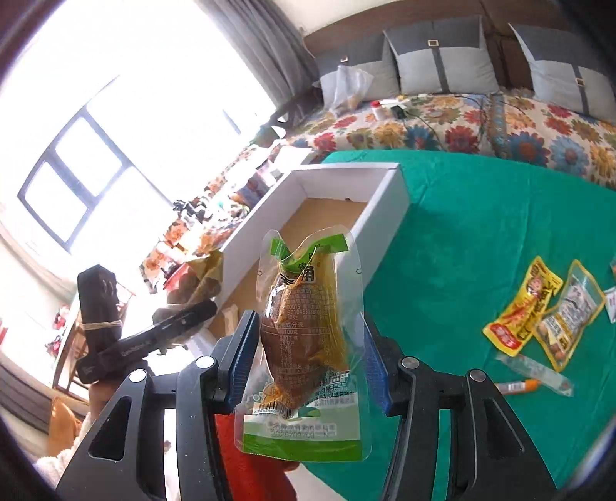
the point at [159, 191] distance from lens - 237.9 cm.
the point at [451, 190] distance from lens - 42.4 cm.
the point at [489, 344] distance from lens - 23.5 cm.
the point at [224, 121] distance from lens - 249.3 cm.
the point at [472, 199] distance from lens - 38.2 cm.
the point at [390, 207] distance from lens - 40.5 cm.
